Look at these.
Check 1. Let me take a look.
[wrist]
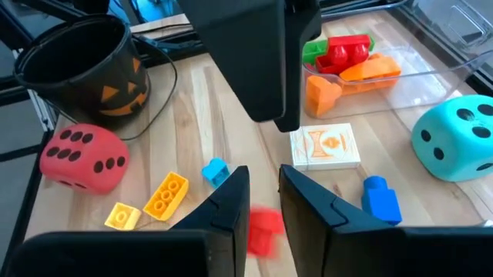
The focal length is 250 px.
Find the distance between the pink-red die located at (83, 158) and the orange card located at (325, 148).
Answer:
32.9 centimetres
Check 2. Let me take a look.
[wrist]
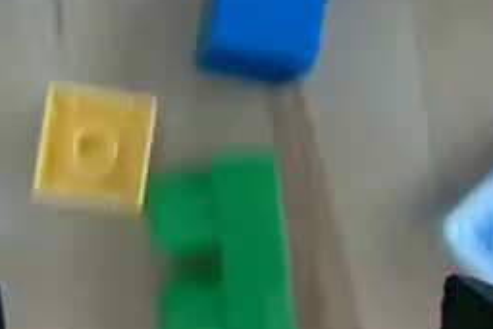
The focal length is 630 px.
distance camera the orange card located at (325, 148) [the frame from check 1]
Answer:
35.7 centimetres
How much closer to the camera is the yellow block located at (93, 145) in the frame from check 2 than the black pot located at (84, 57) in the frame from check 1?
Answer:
27.8 centimetres
